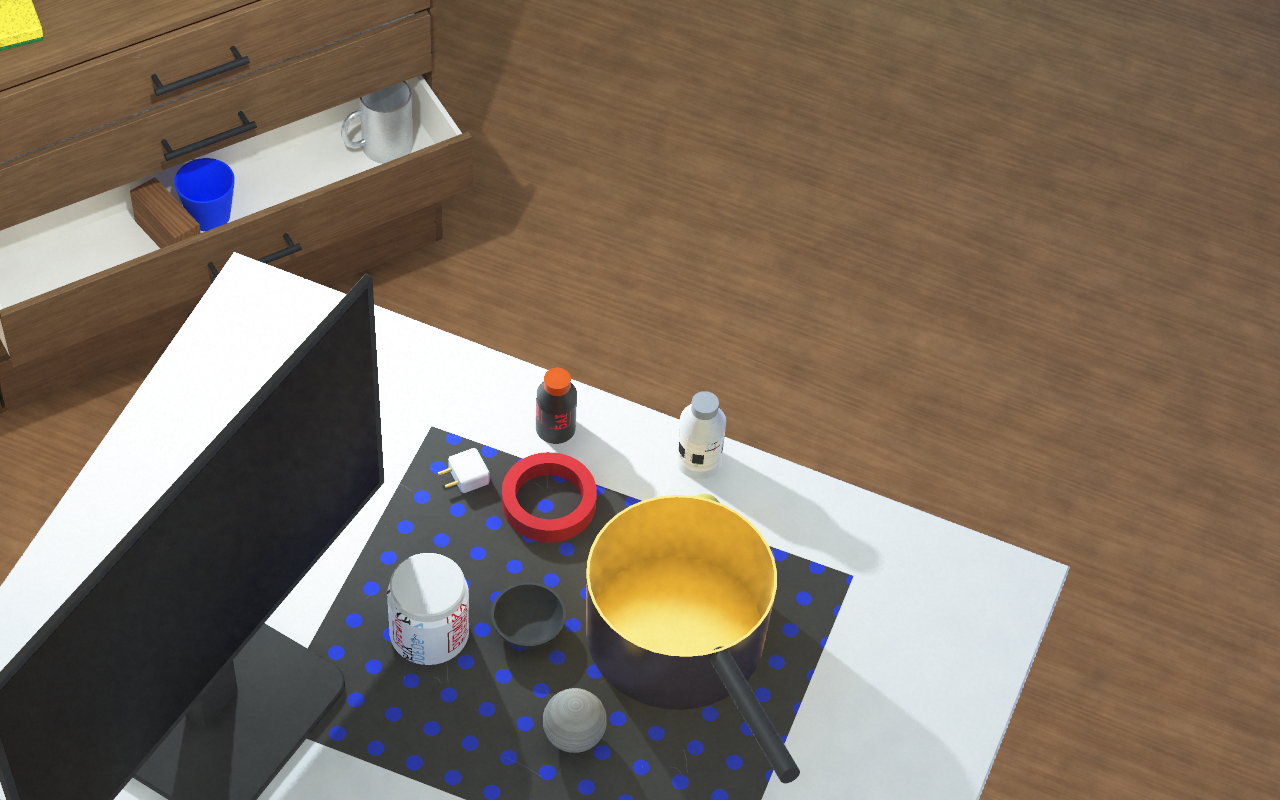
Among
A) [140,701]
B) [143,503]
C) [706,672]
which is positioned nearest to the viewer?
[140,701]

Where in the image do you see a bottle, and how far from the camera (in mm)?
(701, 437), 2798 mm

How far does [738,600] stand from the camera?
2.763 meters

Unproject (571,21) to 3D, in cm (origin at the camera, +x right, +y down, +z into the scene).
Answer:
(-12.1, -66.7, 446.3)

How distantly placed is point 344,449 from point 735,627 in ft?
1.566

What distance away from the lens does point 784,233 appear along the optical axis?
13.764 feet

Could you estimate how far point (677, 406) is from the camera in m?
3.974

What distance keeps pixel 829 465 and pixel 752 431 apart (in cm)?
13.3

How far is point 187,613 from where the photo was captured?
2.430 meters

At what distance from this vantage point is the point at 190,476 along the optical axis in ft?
7.531

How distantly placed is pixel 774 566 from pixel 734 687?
158mm

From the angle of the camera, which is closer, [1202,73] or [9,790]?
[9,790]

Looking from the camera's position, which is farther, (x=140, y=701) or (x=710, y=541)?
(x=710, y=541)

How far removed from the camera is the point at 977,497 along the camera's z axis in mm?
3897

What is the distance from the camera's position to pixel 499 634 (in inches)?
106.22

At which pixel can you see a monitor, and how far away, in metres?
(203,597), 2.445 metres

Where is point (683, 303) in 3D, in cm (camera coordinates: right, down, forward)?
(7.0, -15.6, 409.7)

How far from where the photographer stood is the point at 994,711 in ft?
8.860

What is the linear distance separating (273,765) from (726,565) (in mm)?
537
